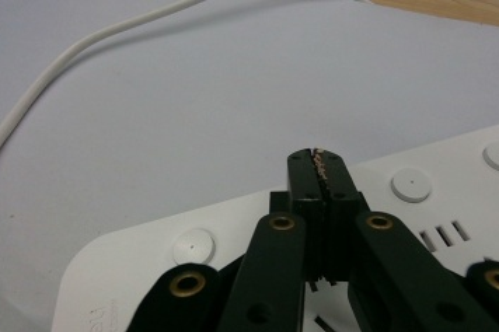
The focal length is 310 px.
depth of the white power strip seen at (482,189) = 11.5 cm
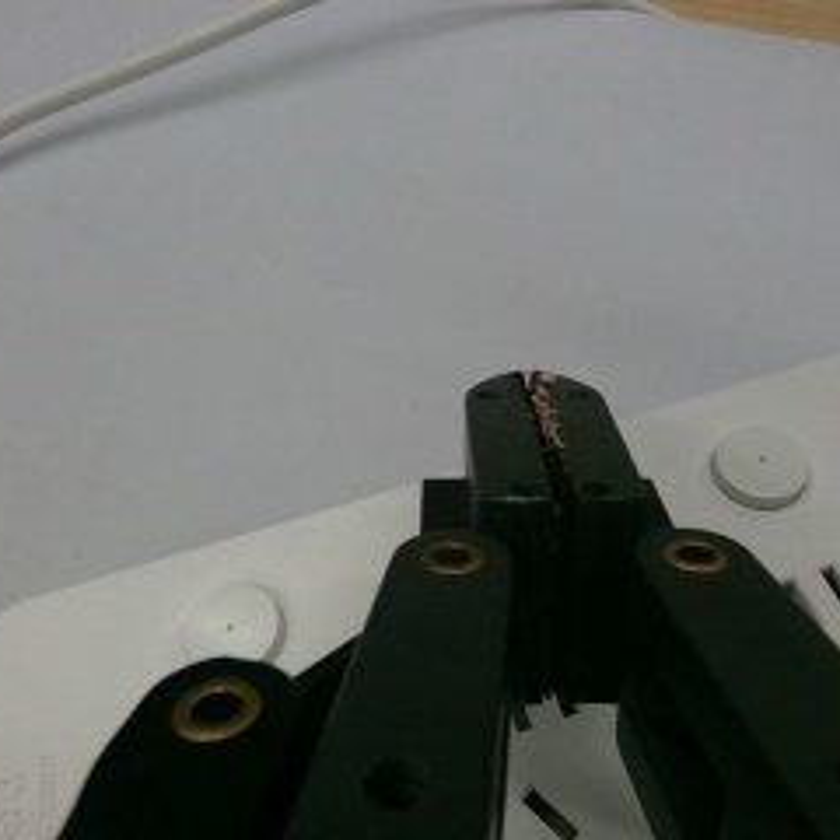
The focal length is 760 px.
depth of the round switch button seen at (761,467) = 11.8 cm
